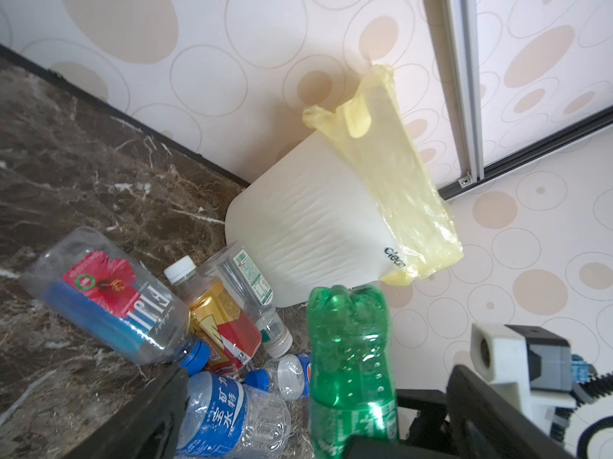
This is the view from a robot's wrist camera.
[request] Under the rule 'ignore the green bottle at <353, 391> unless it is the farther of it and the blue cap at <258, 379> from the lens', is the green bottle at <353, 391> ignored?
[reply] Yes.
[request] If the camera were pointing due south, would the blue cap at <258, 379> be east or west of the green bottle at <353, 391>?
[reply] East.
[request] Do you agree or disagree: the gripper isn't to the right of the blue cap at <258, 379> in the wrist camera image.
[reply] Disagree.
